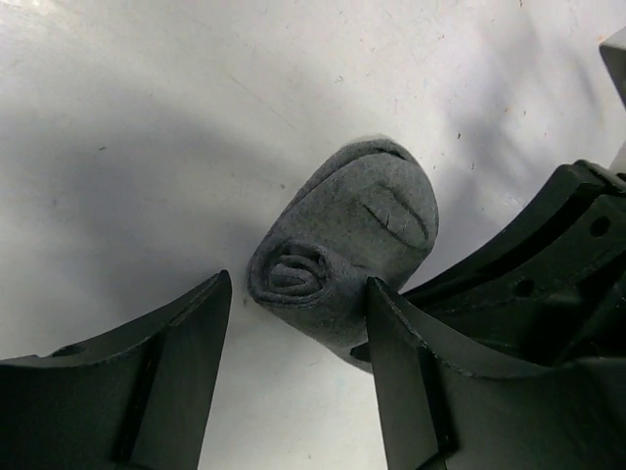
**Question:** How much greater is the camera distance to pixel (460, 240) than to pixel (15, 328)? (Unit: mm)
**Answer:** 128 millimeters

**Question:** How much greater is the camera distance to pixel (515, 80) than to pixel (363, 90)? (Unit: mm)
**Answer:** 60 millimeters

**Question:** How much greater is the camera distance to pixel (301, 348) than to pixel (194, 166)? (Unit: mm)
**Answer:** 63 millimeters

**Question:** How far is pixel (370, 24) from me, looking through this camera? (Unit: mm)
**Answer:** 152 millimeters

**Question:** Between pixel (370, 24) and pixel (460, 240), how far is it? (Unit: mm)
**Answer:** 146 millimeters

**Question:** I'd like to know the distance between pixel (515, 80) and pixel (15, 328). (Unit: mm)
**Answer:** 263 millimeters

